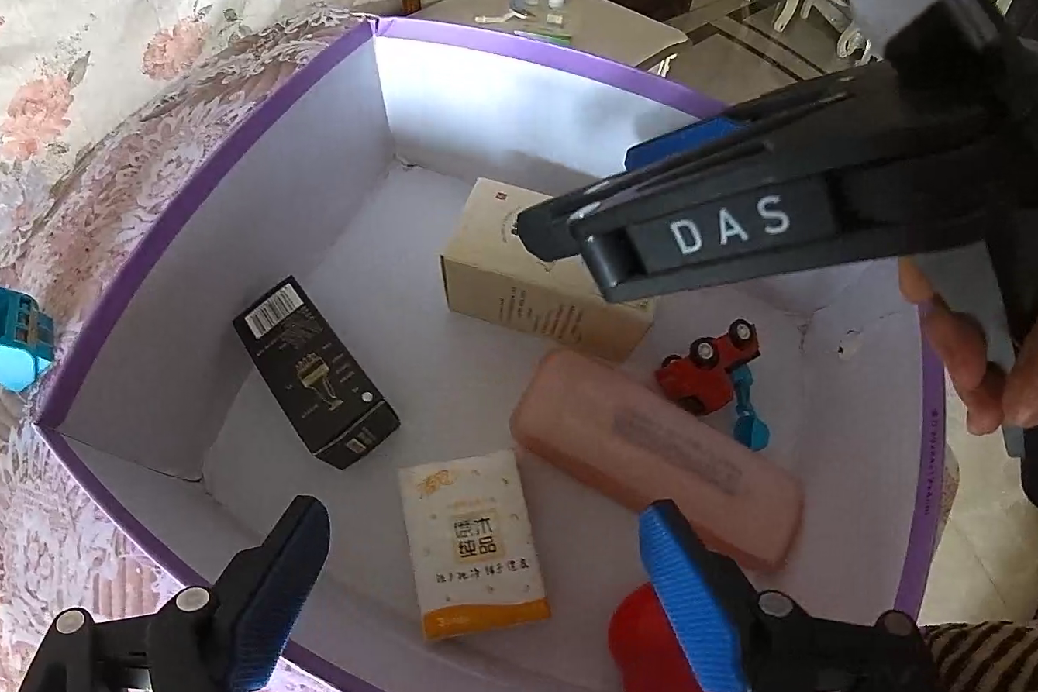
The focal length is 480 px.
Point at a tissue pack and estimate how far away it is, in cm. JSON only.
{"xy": [475, 542], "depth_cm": 18.4}
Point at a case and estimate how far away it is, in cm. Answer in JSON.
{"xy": [653, 461], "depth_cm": 19.1}
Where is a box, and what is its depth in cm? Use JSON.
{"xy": [212, 182], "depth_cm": 15.7}
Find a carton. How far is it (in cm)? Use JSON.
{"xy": [316, 372], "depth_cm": 19.7}
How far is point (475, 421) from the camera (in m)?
0.231
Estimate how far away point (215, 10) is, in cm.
47.3
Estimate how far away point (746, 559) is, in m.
0.181
